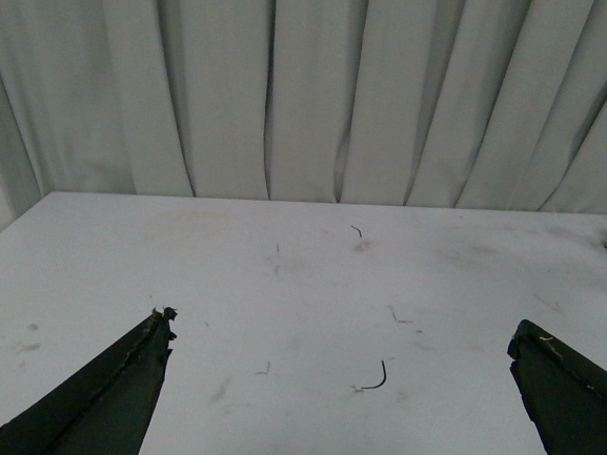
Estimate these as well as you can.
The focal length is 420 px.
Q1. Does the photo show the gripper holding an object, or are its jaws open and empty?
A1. Open and empty

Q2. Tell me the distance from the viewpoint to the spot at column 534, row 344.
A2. ~9.2 centimeters.

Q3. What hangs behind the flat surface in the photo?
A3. Pale grey curtains

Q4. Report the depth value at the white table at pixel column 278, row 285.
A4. ~51.5 centimeters.

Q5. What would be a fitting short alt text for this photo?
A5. Dark gripper jaws over a scuffed white tabletop

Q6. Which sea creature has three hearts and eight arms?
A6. An octopus

